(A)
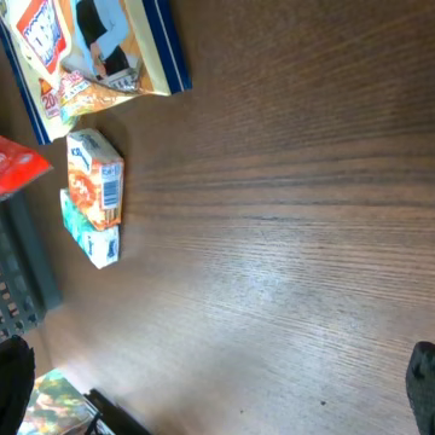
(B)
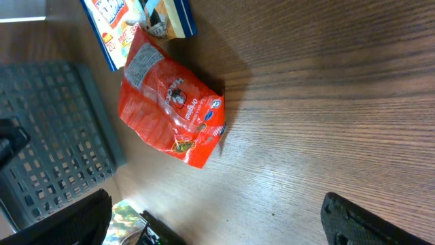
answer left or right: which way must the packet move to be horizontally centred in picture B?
Right.
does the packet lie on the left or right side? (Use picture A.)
Left.
